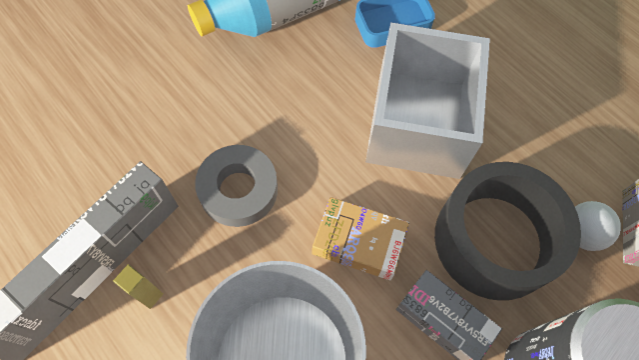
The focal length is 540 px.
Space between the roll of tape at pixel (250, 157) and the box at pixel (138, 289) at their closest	7.0 cm
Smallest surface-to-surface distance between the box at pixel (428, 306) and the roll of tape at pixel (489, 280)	1.6 cm
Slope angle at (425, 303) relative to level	0 degrees
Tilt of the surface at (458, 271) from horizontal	90 degrees
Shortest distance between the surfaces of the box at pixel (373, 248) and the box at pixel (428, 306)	1.7 cm
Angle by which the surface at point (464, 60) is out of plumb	0 degrees
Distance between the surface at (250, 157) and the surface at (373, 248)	12.9 cm
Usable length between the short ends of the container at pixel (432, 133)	8.7 cm
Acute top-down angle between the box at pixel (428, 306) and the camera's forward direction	53 degrees
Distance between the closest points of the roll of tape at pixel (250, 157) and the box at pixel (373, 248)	4.5 cm
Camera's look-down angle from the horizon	66 degrees
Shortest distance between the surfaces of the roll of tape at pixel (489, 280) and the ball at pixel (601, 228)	0.5 cm
